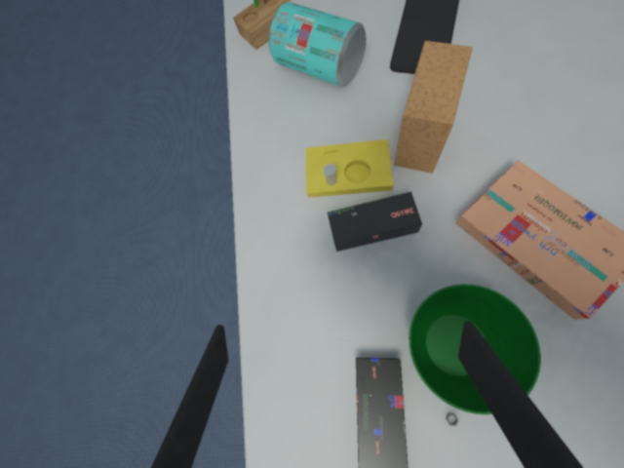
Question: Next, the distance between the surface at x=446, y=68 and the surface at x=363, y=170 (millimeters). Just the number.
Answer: 134

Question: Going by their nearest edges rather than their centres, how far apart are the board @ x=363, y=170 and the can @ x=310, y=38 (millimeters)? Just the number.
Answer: 83

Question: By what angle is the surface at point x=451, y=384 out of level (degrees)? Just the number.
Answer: 60

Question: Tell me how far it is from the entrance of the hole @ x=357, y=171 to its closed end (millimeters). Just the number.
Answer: 11

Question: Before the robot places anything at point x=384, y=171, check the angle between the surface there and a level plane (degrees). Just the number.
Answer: 0

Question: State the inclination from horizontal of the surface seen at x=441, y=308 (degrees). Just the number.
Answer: 60

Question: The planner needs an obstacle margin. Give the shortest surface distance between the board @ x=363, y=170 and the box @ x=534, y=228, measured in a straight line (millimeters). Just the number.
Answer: 79

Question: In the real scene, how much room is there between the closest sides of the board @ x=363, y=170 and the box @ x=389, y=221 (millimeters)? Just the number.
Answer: 19

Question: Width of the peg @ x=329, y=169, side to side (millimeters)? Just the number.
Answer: 14

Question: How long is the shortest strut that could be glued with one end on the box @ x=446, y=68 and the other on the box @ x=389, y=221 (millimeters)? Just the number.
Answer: 43

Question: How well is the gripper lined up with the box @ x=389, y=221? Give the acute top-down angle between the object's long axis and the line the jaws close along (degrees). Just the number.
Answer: 11

